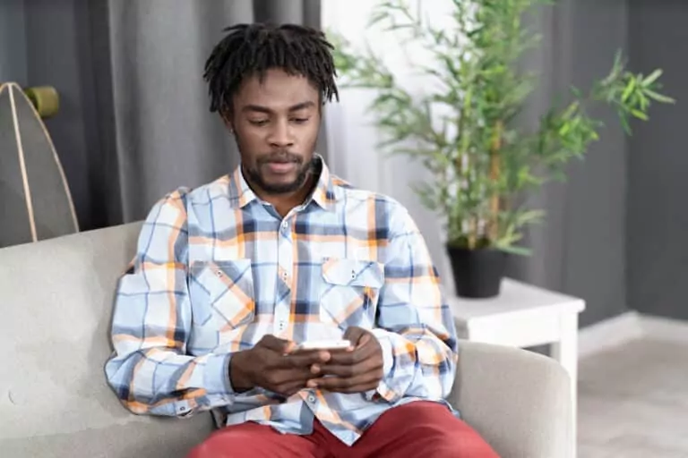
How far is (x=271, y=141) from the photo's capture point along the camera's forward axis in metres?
1.72

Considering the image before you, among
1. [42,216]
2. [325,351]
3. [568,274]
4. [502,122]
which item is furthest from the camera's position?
[568,274]

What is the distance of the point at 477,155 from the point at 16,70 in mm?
969

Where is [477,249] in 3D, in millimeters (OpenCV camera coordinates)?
(282, 42, 2389)

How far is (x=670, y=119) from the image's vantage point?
343cm

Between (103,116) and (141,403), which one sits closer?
(141,403)

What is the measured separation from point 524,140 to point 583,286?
1.13 metres

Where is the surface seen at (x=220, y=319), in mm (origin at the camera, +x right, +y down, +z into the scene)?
(-187, 138, 1724)

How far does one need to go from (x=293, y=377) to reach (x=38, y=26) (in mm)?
1094

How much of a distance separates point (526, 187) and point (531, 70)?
0.97ft

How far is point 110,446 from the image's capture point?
5.41 feet

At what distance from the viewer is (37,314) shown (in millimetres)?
1662

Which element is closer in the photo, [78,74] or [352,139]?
[78,74]

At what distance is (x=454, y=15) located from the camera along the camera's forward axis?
2.32 meters

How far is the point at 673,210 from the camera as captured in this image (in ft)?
11.4

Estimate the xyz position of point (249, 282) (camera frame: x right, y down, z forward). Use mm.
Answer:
(-145, 82, 1736)

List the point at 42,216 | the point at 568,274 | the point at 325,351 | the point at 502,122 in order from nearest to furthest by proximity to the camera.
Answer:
1. the point at 325,351
2. the point at 42,216
3. the point at 502,122
4. the point at 568,274

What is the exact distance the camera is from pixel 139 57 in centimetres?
214

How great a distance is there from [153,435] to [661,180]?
7.36 feet

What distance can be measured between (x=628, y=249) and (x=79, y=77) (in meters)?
1.98

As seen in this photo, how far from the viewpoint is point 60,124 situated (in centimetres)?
233

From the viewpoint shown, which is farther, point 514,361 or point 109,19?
point 109,19

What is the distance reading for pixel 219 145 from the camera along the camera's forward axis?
2312 mm
